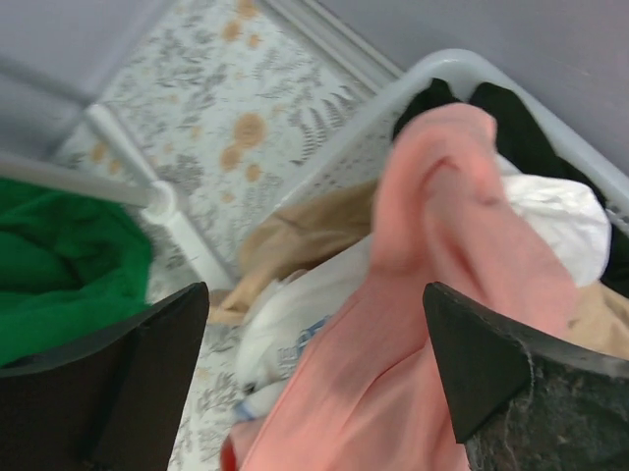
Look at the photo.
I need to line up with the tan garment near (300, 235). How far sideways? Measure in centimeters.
1.4 centimeters to the left
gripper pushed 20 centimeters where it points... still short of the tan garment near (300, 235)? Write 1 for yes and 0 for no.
0
